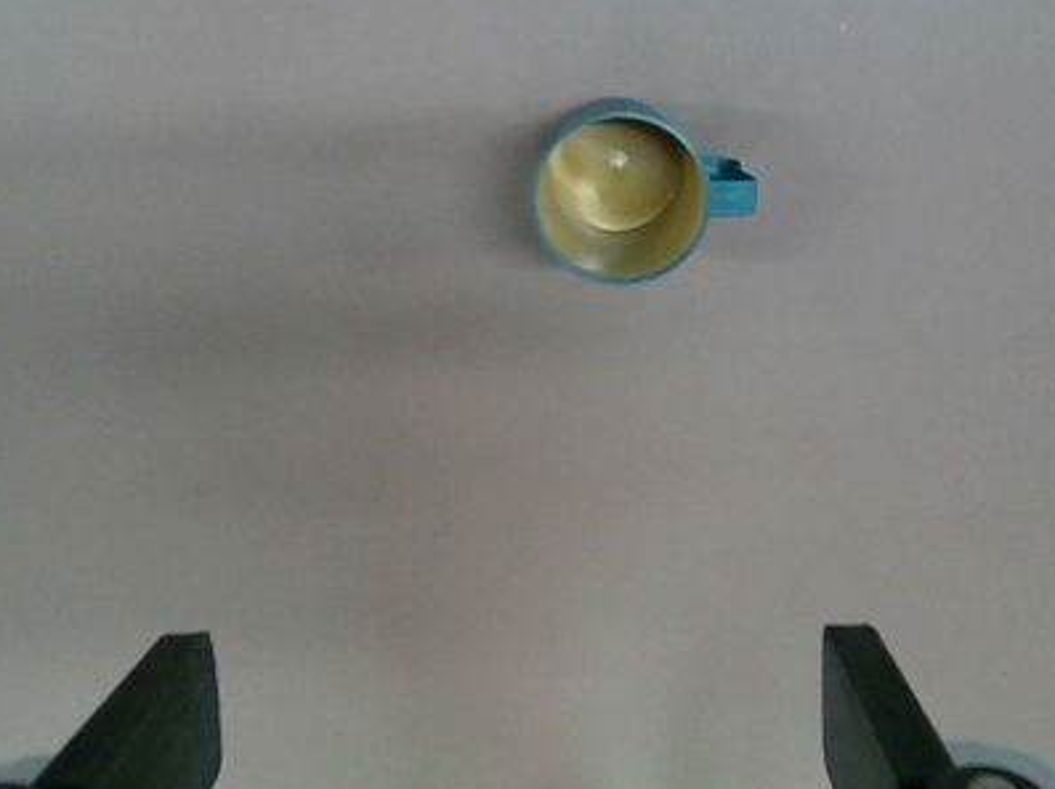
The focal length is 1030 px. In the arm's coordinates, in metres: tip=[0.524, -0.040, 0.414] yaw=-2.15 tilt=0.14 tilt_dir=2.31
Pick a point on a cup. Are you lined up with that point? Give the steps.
Cup: at (631, 200)
Spot straight below the gripper: (587, 191)
Error right in the picture: about 0.024 m
Error up in the picture: about -0.006 m
Picture right, in the arm's axes = (cos(yaw), sin(yaw)) = (cos(-2.15), sin(-2.15)) = (-0.547, -0.837)
Picture up, in the arm's axes = (-sin(yaw), cos(yaw)) = (0.837, -0.547)
Move = error right * picture right + error up * picture up = 0.024 * (-0.547, -0.837) + (-0.006) * (0.837, -0.547) = (-0.018, -0.017) m
Target = tip + move = (0.524, -0.040) + (-0.018, -0.017) = (0.506, -0.057) m
Length of the move = sqrt((-0.018)^2 + (-0.017)^2) = 0.025 m
Lined up (within 0.02 m)? 0.025 >= 0.02, so no
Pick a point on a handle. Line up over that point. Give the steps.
Handle: at (732, 187)
Spot straight below the gripper: (587, 191)
Error right in the picture: about 0.071 m
Error up in the picture: about 0.013 m
Picture right, in the arm's axes = (cos(yaw), sin(yaw)) = (cos(-2.15), sin(-2.15)) = (-0.547, -0.837)
Picture up, in the arm's axes = (-sin(yaw), cos(yaw)) = (0.837, -0.547)
Move = error right * picture right + error up * picture up = 0.071 * (-0.547, -0.837) + 0.013 * (0.837, -0.547) = (-0.028, -0.067) m
Target = tip + move = (0.524, -0.040) + (-0.028, -0.067) = (0.496, -0.107) m
Length of the move = sqrt((-0.028)^2 + (-0.067)^2) = 0.073 m
Lined up before the move (within 0.02 m)? 0.073 >= 0.02, so no
